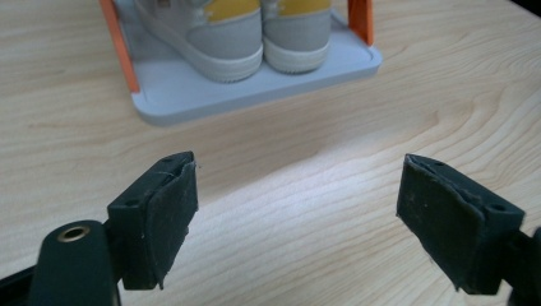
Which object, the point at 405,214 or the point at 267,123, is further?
the point at 267,123

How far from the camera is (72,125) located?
204 mm

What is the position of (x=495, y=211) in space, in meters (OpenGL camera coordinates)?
(0.049, -0.013, -0.060)

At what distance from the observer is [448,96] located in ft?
0.915

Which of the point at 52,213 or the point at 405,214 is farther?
the point at 52,213

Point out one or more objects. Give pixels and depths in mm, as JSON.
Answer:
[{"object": "shoes", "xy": [243, 32], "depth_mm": 209}]

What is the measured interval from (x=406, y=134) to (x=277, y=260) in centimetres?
15.8

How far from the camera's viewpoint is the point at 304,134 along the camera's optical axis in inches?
8.91

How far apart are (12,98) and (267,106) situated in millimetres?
198

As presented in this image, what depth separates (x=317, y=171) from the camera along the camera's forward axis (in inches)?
8.14

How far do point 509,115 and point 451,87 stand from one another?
60 millimetres

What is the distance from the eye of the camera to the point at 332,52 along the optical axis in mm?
280

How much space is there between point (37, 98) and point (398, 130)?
0.296 metres

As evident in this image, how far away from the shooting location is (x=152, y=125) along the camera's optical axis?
21.2 centimetres

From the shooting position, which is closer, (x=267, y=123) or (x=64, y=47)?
(x=267, y=123)

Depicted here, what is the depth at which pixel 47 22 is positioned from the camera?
0.271m

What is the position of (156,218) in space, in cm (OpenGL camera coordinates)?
(-2.8, -1.6, -6.7)

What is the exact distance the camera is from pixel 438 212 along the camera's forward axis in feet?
0.243
